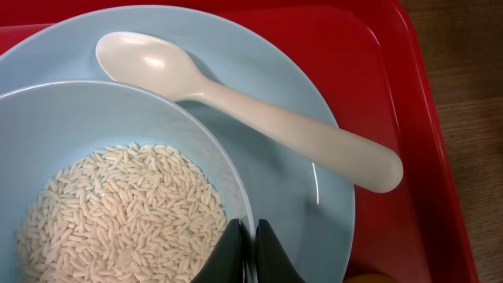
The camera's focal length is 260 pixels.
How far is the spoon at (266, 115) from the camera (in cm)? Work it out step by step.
Real size ≈ 15.5 cm
Edge pixels: (98, 42), (401, 173)
Size in the image = √((401 - 98)² + (173 - 42)²) = 330 px
Depth = focal length · real size / size in the image = 260 · 15.5 / 330 = 12.2 cm
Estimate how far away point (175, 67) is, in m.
0.122
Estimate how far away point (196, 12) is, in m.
0.121
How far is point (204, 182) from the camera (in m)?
0.124
